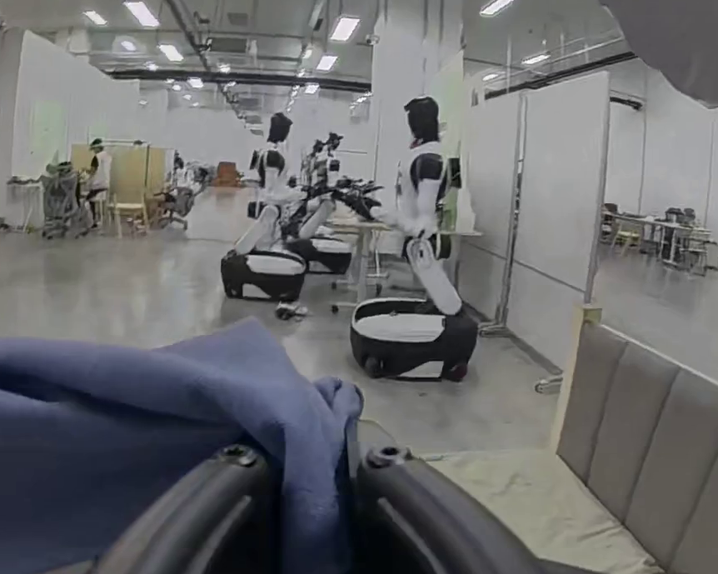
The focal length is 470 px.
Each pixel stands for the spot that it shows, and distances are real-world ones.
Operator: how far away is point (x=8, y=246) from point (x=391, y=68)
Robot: Around 5.58 metres
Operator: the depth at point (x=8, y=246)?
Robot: Around 4.97 metres
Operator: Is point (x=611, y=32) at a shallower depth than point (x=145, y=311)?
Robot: Nope
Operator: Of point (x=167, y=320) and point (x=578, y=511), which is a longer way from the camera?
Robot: Point (x=167, y=320)
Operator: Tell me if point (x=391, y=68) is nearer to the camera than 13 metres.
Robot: Yep
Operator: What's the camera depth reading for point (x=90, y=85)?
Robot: Around 7.13 metres
